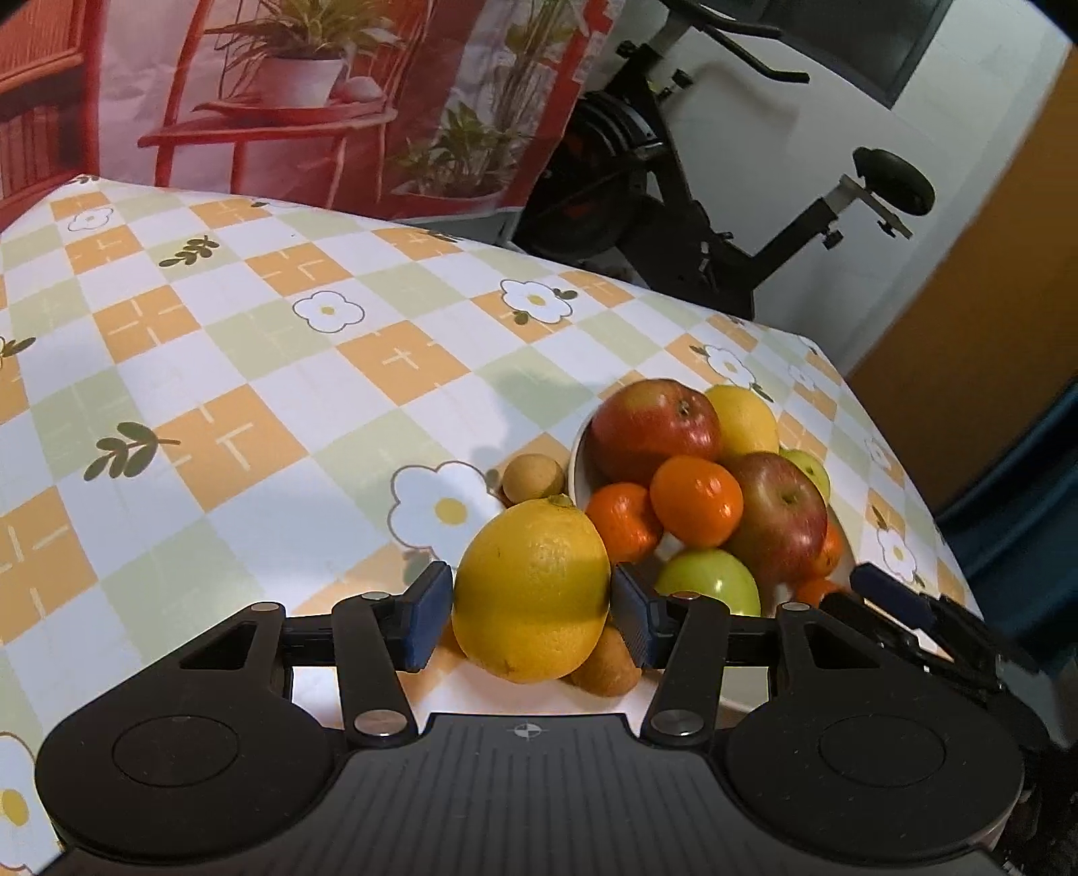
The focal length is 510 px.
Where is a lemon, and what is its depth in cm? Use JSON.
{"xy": [533, 576], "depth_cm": 13.9}
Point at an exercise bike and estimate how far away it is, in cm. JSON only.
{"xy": [589, 205], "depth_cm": 119.5}
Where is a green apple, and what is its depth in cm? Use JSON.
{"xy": [713, 573], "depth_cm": 18.5}
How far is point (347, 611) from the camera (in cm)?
9.6
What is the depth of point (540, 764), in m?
0.054
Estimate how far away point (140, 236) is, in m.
0.252
